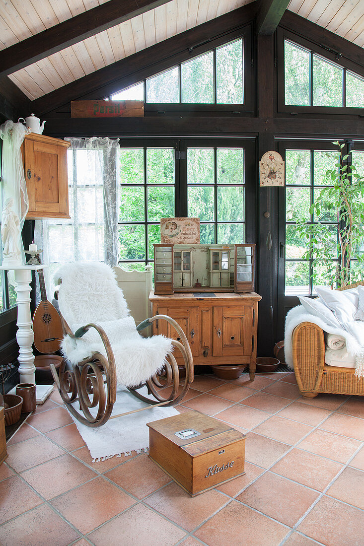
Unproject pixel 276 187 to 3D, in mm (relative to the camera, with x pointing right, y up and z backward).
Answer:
(979, 884, -3967)

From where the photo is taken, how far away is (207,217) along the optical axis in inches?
155

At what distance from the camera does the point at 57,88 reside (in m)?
3.65

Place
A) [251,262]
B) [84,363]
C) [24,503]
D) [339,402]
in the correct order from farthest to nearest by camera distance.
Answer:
1. [251,262]
2. [339,402]
3. [84,363]
4. [24,503]

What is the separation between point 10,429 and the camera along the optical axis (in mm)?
2598

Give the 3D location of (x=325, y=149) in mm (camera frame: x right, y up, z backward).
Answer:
(1519, 1316, -4059)

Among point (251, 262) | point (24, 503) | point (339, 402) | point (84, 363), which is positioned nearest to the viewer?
point (24, 503)

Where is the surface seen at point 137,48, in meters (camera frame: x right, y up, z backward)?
(-0.43, 2.16, -3.68)

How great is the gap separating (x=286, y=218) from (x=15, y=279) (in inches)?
106

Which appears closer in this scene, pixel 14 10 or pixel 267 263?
pixel 14 10

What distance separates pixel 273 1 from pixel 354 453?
3.59 meters

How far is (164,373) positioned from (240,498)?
4.25ft

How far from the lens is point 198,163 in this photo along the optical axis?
3924mm

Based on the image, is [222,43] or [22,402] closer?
[22,402]

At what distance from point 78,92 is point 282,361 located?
11.1ft

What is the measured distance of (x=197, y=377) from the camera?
11.9 feet

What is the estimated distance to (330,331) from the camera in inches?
117

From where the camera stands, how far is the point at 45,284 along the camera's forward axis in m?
3.64

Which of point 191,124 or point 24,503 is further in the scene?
point 191,124

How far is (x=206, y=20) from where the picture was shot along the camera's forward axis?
12.3ft

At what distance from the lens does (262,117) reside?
386 cm

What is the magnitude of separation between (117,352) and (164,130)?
2.36 metres

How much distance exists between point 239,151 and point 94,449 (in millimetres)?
3082
